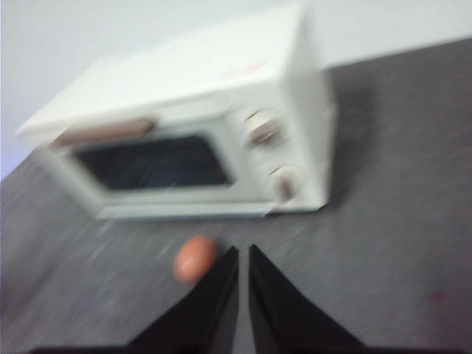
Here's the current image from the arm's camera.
If someone crossed the egg seen at column 196, row 258 over to the gripper's opposite side, would it move left or right as seen by the camera?
Right.
When packing items in order from the camera's right side to its left side, would the gripper be packed after the egg seen at column 196, row 258?
No.
